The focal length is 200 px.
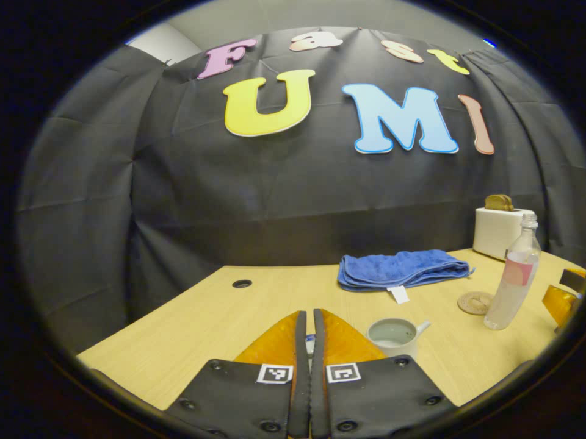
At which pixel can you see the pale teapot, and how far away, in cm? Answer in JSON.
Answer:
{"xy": [395, 335], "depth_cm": 18.3}

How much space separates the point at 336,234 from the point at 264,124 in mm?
471

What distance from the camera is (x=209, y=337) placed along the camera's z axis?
263 mm

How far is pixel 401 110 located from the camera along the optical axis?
510 millimetres

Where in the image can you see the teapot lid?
(310, 344)

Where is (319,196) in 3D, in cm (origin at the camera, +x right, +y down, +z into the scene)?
(8.0, -8.2, 58.5)

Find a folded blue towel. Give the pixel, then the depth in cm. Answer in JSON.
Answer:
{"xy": [401, 268], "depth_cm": 43.4}

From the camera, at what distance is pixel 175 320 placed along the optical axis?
308 mm

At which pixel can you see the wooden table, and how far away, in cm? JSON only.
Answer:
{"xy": [209, 323], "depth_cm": 31.3}

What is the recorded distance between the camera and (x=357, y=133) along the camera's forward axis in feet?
1.81

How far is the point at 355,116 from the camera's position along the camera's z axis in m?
0.54

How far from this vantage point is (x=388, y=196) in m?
0.56

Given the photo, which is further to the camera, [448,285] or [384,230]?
[384,230]

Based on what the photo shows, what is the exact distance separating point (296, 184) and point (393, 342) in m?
0.52

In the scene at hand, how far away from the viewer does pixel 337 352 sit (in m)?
0.07

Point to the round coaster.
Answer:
[475, 302]

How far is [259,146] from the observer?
58.3cm

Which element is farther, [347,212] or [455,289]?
[347,212]

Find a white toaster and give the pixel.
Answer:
[499, 231]

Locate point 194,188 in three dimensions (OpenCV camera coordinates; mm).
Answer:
(-344, -123, 612)

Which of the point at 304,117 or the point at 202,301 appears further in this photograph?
the point at 304,117

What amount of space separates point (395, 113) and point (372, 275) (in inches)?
23.94

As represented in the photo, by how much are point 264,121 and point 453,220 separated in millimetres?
759
